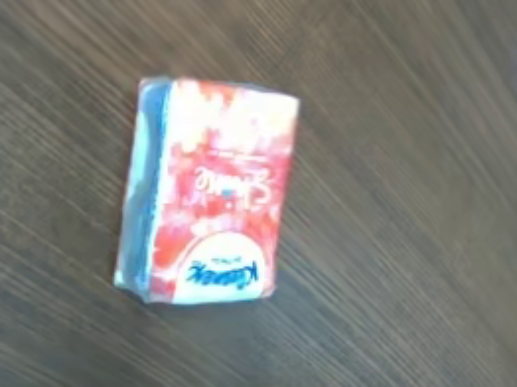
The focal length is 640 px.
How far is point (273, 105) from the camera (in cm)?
22.4
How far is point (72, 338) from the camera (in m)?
0.221
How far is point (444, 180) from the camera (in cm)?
31.9
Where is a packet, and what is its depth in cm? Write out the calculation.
Location: (214, 141)
Opposite edges: (191, 303), (220, 84)
Size in pixels = sqrt((220 - 191)^2 + (303 - 84)^2) = 221 px
Actual size ≈ 7.3 cm
Depth = focal length * actual size / size in pixels = 640 * 7.3 / 221 = 21.1 cm
